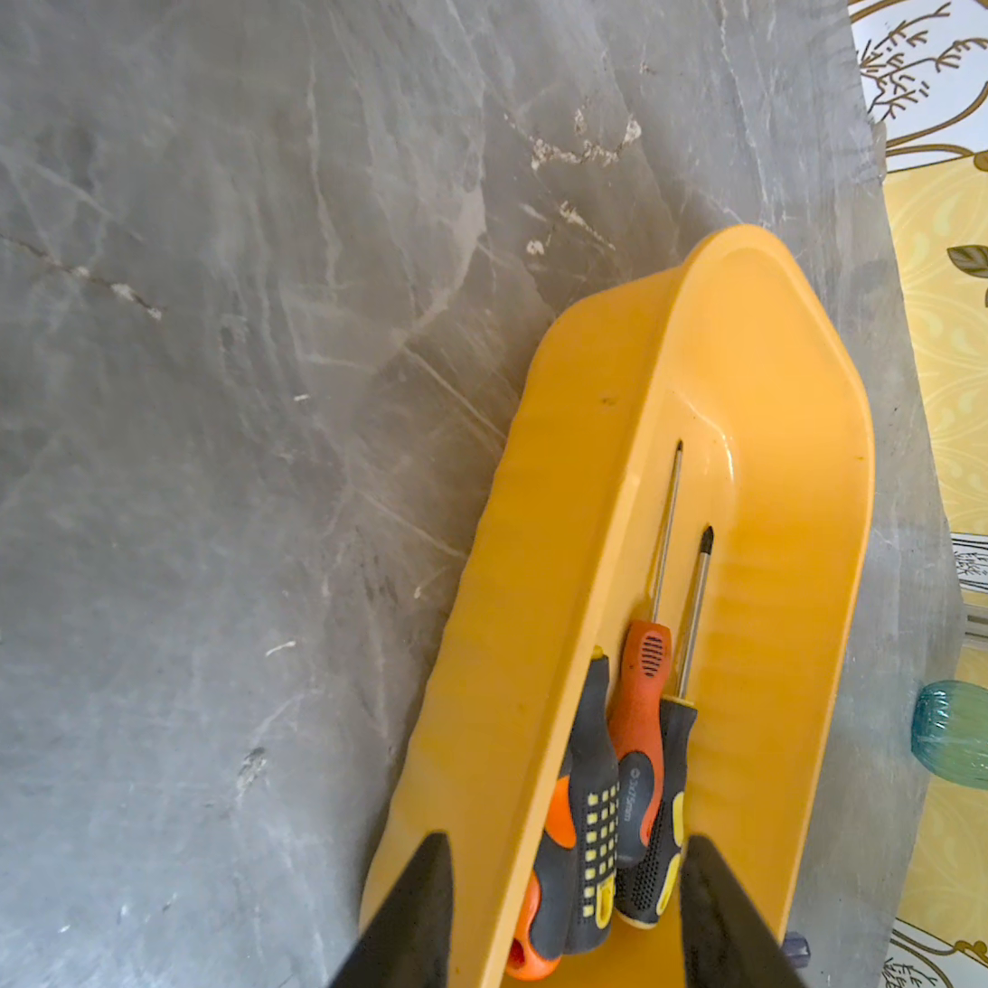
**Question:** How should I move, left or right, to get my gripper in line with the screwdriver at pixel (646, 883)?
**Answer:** right

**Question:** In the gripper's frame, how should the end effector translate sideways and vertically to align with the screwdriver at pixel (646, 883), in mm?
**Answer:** right 35, down 137

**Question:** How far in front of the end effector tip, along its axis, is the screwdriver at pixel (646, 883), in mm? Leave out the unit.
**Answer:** 91

